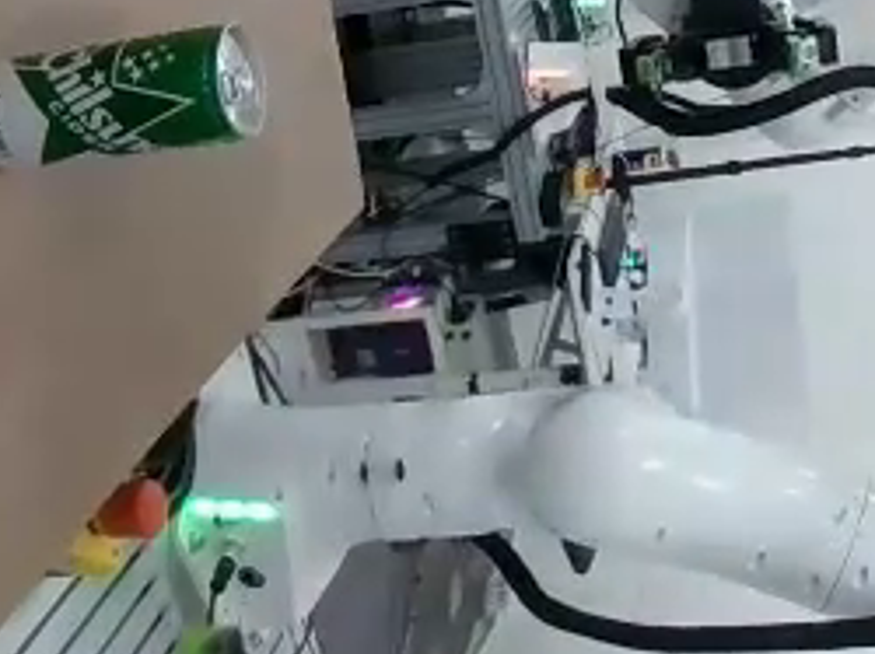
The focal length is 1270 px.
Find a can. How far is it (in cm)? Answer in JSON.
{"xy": [117, 103], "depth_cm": 53.1}
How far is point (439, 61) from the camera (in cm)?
284.6
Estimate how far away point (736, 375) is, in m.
2.863
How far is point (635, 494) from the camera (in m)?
0.866
